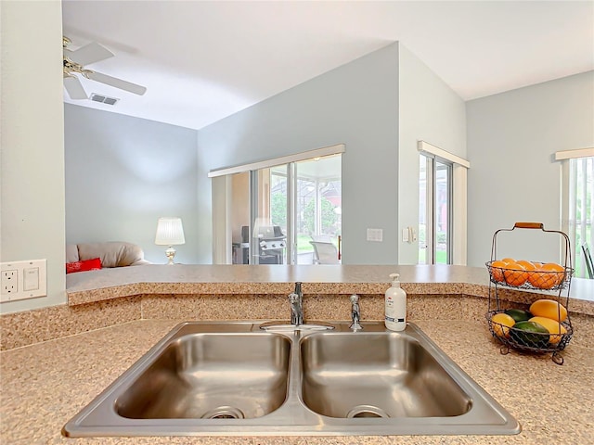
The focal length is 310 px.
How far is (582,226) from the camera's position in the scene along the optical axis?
10.4ft

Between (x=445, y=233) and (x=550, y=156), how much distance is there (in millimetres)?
1291

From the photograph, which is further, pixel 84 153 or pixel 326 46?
pixel 84 153

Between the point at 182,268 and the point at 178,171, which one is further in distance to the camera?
the point at 178,171

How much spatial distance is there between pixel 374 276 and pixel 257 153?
315 cm

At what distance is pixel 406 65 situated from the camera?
8.86ft

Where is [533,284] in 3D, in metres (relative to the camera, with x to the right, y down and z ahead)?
(0.64, 0.17, 0.85)

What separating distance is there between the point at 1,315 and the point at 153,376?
0.42m

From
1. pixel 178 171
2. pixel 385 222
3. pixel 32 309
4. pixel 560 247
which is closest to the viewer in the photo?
pixel 32 309

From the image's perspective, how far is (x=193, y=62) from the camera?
296cm

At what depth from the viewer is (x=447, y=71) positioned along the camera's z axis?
313 centimetres

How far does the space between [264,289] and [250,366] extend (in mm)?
243

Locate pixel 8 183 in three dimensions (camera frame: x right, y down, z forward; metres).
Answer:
(-0.72, -0.10, 0.78)

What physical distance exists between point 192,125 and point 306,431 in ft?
17.0

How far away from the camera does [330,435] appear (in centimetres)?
52

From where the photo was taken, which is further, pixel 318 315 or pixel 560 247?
pixel 560 247

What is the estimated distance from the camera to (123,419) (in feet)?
1.86

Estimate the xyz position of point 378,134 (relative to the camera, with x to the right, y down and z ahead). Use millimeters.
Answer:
(715, -772, 2742)

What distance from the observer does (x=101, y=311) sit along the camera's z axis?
989 millimetres

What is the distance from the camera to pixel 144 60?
9.57 feet

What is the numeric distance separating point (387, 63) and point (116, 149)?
3795 mm

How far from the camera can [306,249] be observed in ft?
11.9

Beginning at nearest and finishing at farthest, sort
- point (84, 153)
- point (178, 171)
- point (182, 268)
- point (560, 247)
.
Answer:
point (182, 268)
point (560, 247)
point (84, 153)
point (178, 171)
